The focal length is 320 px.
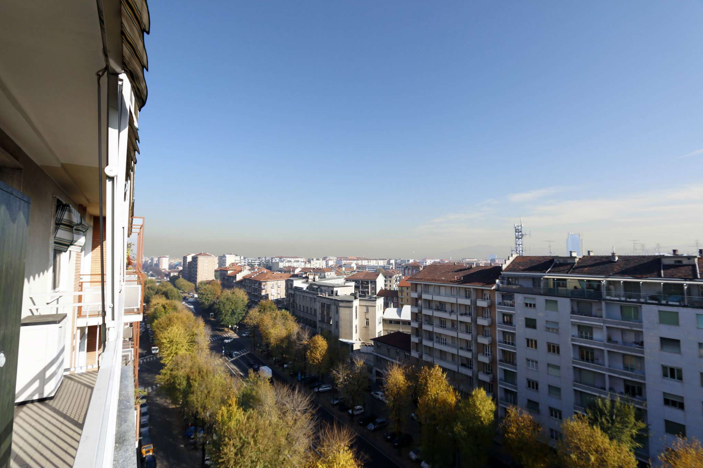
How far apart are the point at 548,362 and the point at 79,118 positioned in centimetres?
2404

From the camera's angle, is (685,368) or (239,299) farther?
(239,299)

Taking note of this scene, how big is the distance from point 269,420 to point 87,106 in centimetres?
1581

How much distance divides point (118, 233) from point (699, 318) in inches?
881

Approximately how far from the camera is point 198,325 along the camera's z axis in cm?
3412

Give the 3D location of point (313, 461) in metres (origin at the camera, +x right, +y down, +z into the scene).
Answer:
(-1.45, 8.81, 12.43)

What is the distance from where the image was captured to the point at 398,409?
2056 cm

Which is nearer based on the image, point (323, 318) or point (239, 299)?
point (323, 318)

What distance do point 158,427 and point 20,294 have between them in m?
27.0

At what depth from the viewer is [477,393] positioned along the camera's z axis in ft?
57.2

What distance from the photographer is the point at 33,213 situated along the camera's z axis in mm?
4266

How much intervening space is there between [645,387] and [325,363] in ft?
70.8

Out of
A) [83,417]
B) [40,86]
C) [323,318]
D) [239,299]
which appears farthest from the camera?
[239,299]

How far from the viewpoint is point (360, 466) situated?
1812cm

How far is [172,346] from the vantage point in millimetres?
23766

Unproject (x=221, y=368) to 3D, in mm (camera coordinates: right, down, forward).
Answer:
(-9227, 9555, 22781)

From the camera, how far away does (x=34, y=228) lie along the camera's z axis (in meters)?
4.33

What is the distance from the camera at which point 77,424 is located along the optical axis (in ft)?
10.5

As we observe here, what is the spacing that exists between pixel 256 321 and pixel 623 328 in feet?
117

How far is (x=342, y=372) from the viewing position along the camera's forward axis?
24.7 meters

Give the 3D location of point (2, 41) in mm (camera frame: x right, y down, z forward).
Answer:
(-1945, -1072, 1791)

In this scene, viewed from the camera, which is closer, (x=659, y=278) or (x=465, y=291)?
(x=659, y=278)

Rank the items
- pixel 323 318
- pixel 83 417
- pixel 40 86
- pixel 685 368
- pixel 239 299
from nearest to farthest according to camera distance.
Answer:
pixel 40 86 < pixel 83 417 < pixel 685 368 < pixel 323 318 < pixel 239 299
